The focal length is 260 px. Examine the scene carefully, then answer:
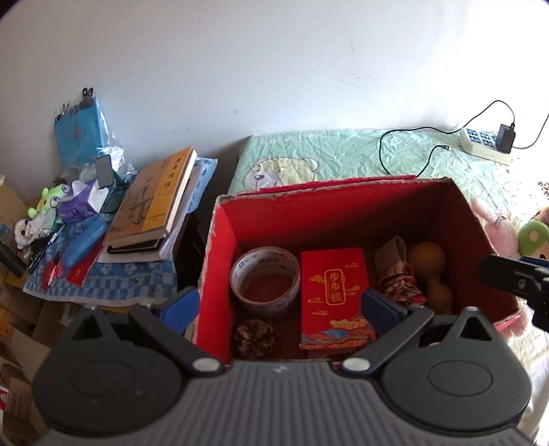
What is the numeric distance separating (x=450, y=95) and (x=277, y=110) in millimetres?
449

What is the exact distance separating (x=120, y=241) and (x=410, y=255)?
49.1 centimetres

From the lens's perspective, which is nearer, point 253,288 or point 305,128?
point 253,288

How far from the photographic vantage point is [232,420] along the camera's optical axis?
0.041 m

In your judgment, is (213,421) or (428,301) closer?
(213,421)

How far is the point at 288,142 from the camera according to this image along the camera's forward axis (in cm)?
58.4

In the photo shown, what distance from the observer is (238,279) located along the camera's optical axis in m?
0.307

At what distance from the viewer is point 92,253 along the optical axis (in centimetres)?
44.4

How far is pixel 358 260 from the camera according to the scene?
30.2 centimetres

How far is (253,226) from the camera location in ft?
1.036

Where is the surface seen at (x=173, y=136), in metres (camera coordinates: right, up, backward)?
(-0.302, 0.258, -0.623)

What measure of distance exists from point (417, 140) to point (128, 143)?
0.789 meters

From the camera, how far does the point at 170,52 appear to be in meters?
0.443

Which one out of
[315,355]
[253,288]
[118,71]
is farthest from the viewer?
[118,71]

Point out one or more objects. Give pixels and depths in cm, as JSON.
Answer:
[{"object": "brown gourd", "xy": [430, 271], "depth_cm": 28.1}, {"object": "open red cardboard box", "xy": [223, 247], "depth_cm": 28.0}, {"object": "tape roll", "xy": [264, 278], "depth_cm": 34.1}, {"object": "small patterned shoe", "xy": [398, 278], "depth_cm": 27.9}, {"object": "pine cone", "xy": [255, 338], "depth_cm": 25.9}]

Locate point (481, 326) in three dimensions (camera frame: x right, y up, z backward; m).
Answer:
(0.072, -0.035, -0.068)

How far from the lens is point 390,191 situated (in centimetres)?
27.8

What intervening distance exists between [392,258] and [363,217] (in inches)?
2.54
